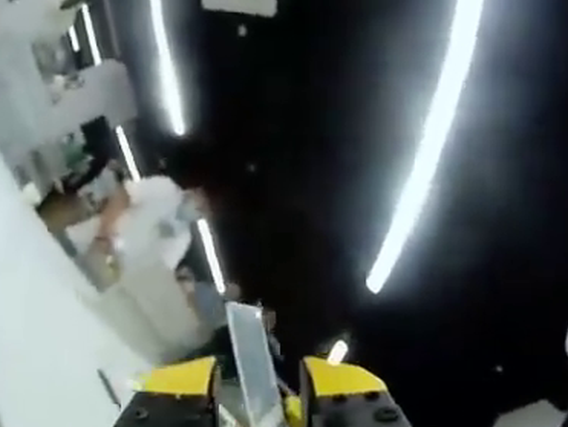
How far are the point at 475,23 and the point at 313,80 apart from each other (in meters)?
1.610

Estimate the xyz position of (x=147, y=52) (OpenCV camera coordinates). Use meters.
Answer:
(-1.954, -2.390, 4.069)

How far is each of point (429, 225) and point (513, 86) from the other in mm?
1385

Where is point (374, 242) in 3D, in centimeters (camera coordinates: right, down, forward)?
(89.3, 28.1, 311.9)

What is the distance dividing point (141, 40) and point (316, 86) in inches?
122.04

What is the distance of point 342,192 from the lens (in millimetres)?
3090

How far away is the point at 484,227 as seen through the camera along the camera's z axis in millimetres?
2246

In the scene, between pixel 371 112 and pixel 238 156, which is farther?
pixel 238 156

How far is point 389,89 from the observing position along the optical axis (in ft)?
7.288

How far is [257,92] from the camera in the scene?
10.208 feet

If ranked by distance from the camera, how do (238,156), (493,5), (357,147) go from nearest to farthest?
1. (493,5)
2. (357,147)
3. (238,156)

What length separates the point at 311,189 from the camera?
3335 mm

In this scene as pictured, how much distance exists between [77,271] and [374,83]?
2.306 meters

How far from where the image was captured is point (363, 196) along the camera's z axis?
9.642 feet

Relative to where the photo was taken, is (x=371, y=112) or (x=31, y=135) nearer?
(x=31, y=135)

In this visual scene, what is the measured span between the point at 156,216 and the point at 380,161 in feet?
6.041

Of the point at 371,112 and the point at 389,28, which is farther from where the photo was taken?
the point at 371,112

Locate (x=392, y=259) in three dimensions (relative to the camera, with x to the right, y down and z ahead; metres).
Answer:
(0.871, 0.360, 2.484)

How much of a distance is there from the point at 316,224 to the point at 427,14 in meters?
2.417

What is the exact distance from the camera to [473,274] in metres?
2.486

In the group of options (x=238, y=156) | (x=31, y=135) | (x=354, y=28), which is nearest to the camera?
(x=31, y=135)

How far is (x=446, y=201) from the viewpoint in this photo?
2.402 metres

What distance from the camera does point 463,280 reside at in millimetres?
2599
